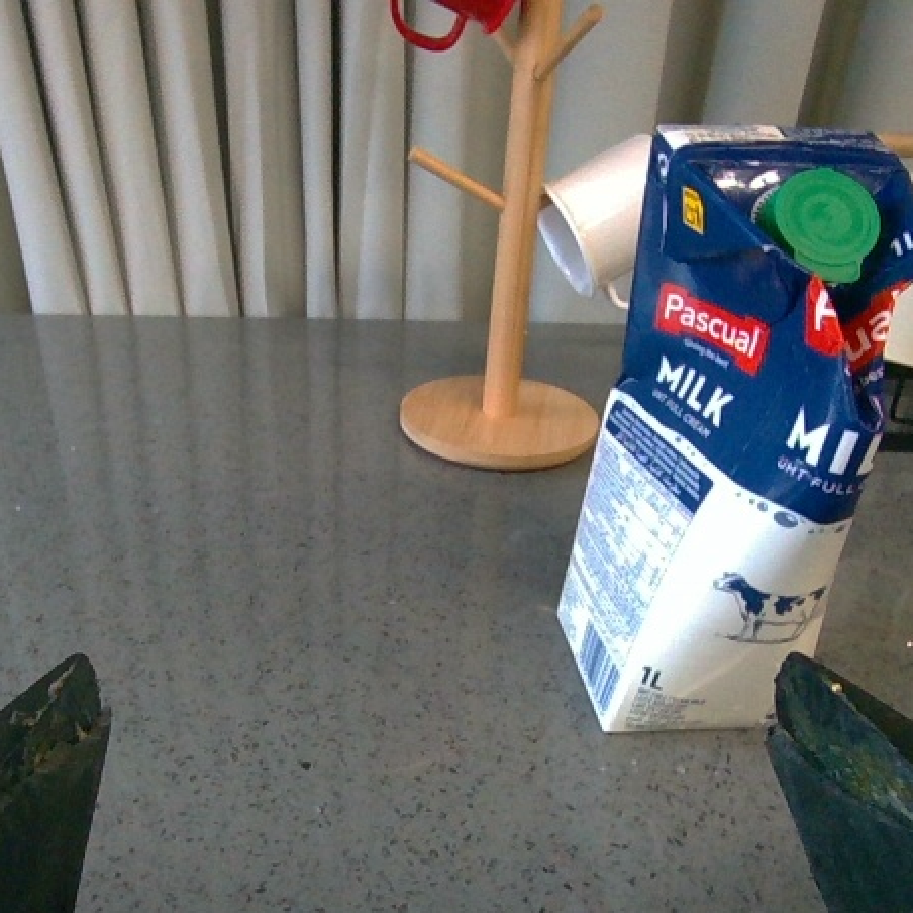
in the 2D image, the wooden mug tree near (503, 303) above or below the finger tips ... Above.
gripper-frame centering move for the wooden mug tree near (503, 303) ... 8.3 cm to the right; 7.2 cm down.
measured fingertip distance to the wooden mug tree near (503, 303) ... 41.4 cm.
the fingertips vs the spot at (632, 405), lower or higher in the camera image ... Lower.
